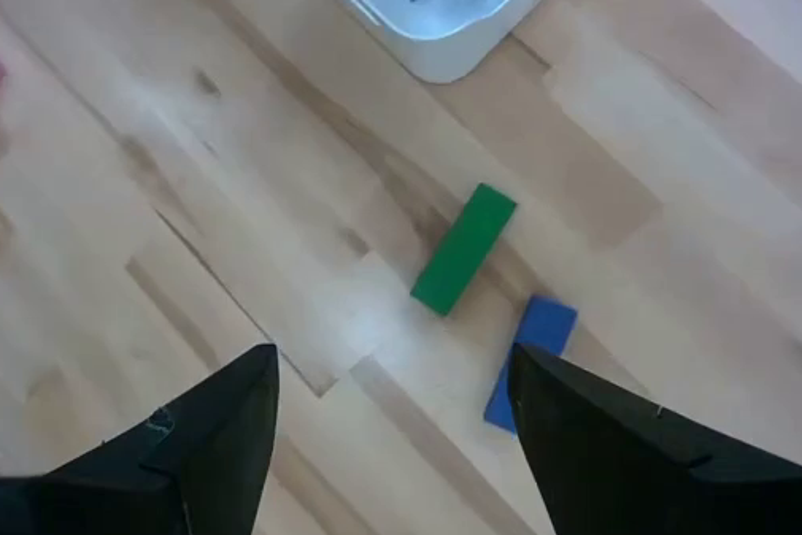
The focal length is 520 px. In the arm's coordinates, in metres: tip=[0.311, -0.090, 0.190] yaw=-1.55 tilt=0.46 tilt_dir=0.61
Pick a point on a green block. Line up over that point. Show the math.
Green block: pixel (448, 272)
Going straight down, the gripper lands at: (467, 320)
Gap right in the picture ≈ -0.009 m
Gap up in the picture ≈ 0.027 m
Picture right, in the arm's axes = (cos(yaw), sin(yaw)) = (cos(-1.55), sin(-1.55)) = (0.021, -1.000)
Picture up, in the arm's axes = (-sin(yaw), cos(yaw)) = (1.000, 0.021)
Move = gap right × picture right + gap up × picture up = -0.009 × (0.021, -1.000) + 0.027 × (1.000, 0.021) = (0.027, 0.010) m
Goal = tip + move = (0.311, -0.090) + (0.027, 0.010) = (0.338, -0.080) m
Length of the move = √(0.027² + 0.010²) = 0.029 m
Lined up to begin with (within 0.02 m)? 0.029 ≥ 0.02, so no
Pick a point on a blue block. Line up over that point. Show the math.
Blue block: pixel (547, 323)
Going straight down, the gripper lands at: (467, 320)
Gap right in the picture ≈ 0.043 m
Gap up in the picture ≈ -0.001 m
Picture right, in the arm's axes = (cos(yaw), sin(yaw)) = (cos(-1.55), sin(-1.55)) = (0.021, -1.000)
Picture up, in the arm's axes = (-sin(yaw), cos(yaw)) = (1.000, 0.021)
Move = gap right × picture right + gap up × picture up = 0.043 × (0.021, -1.000) + (-0.001) × (1.000, 0.021) = (0.000, -0.043) m
Goal = tip + move = (0.311, -0.090) + (0.000, -0.043) = (0.311, -0.133) m
Length of the move = √(0.000² + (-0.043)²) = 0.043 m
Lined up to begin with (within 0.02 m)? 0.043 ≥ 0.02, so no
